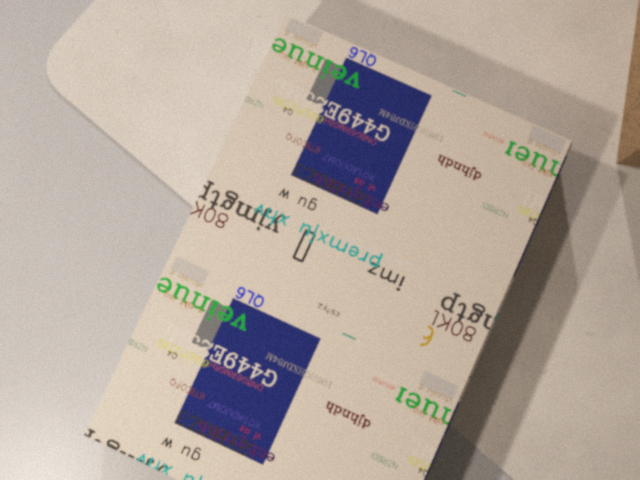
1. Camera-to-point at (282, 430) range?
38.7 cm
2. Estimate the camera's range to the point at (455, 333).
39.1 cm
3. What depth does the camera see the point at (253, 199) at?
39.8 cm
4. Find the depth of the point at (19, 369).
41.9 cm
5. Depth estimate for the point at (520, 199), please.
39.8 cm
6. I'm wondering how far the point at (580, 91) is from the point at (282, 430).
20.7 cm
